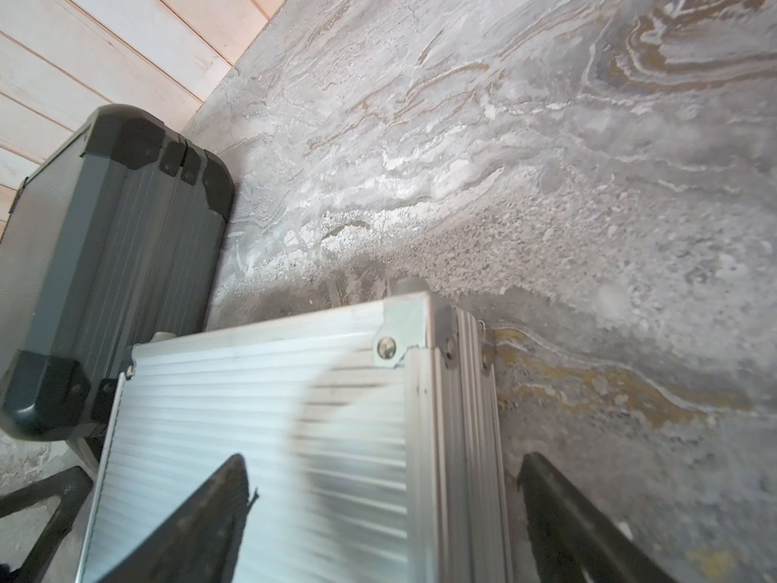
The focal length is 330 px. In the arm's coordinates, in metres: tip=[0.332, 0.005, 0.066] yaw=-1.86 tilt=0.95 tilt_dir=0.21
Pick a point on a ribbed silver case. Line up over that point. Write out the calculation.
Ribbed silver case: at (365, 438)
Spot straight below the gripper: (391, 474)
Error right in the picture: about -0.007 m
Error up in the picture: about 0.008 m
Picture right, in the arm's axes = (cos(yaw), sin(yaw)) = (cos(-1.86), sin(-1.86)) = (-0.285, -0.958)
Picture up, in the arm's axes = (-sin(yaw), cos(yaw)) = (0.958, -0.285)
Move = error right * picture right + error up * picture up = -0.007 * (-0.285, -0.958) + 0.008 * (0.958, -0.285) = (0.010, 0.004) m
Target = tip + move = (0.332, 0.005) + (0.010, 0.004) = (0.342, 0.009) m
Distance to move = sqrt(0.010^2 + 0.004^2) = 0.011 m
Lined up to begin with (within 0.02 m)? 0.011 < 0.02, so yes
